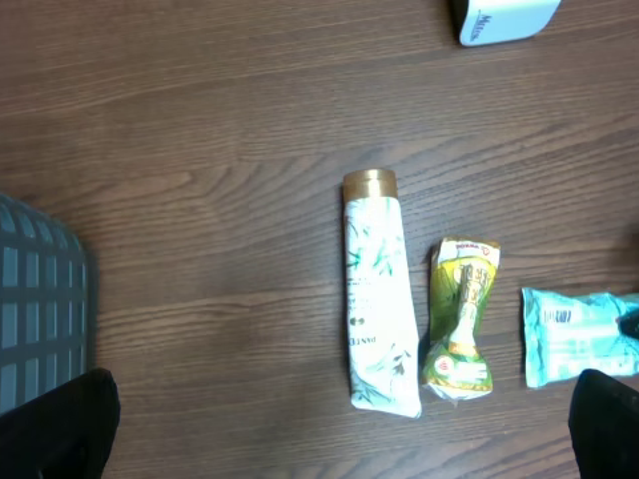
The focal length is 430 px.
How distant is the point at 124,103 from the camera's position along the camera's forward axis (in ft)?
1.42

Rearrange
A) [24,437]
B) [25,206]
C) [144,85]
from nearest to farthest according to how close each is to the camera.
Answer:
[24,437] < [25,206] < [144,85]

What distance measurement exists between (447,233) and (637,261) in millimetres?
187

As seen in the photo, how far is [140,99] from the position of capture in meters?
0.43

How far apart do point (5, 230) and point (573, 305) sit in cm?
43.9

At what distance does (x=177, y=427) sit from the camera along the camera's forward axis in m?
0.39

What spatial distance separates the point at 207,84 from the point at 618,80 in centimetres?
41.8

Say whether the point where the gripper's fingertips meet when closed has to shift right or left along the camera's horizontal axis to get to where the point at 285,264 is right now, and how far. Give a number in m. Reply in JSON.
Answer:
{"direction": "left", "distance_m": 0.034}

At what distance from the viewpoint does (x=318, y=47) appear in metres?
0.44

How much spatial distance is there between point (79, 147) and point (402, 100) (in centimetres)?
32.1

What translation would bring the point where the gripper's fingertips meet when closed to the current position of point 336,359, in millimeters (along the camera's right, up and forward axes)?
(13, -77, 303)

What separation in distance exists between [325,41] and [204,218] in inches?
8.50

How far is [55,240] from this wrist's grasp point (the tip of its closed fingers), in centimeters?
31.0

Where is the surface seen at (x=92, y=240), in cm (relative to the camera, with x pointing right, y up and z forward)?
(-21.5, -0.1, 41.7)

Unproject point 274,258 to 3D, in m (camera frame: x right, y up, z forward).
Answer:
(-0.042, -0.018, 0.411)

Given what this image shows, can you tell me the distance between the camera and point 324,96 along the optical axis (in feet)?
1.41

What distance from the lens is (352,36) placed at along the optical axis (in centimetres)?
43.9

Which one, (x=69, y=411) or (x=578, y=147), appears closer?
(x=69, y=411)

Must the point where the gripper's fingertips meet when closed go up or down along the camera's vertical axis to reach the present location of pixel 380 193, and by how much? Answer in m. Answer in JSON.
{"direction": "up", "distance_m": 0.074}

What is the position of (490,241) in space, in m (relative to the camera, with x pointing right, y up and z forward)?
(0.151, -0.002, 0.375)

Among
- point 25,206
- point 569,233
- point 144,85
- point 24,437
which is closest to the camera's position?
point 24,437

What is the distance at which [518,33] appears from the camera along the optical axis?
1.378 ft

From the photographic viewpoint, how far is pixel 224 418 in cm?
39.4

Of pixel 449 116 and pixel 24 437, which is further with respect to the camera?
pixel 449 116

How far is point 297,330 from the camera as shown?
40.2 cm

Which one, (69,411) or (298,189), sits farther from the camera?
(298,189)

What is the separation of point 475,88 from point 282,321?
0.30 meters
